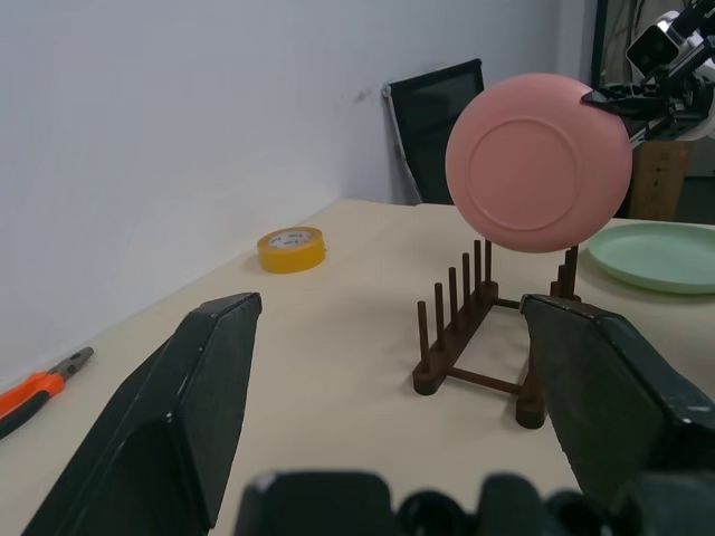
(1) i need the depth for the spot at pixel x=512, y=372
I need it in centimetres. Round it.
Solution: 40 cm
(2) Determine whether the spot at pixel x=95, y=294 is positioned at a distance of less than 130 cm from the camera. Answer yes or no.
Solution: yes
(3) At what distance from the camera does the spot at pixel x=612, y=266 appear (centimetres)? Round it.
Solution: 52 cm
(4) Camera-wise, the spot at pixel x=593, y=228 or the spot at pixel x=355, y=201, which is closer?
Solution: the spot at pixel x=593, y=228
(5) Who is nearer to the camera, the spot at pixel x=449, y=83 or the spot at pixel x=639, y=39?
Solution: the spot at pixel x=639, y=39
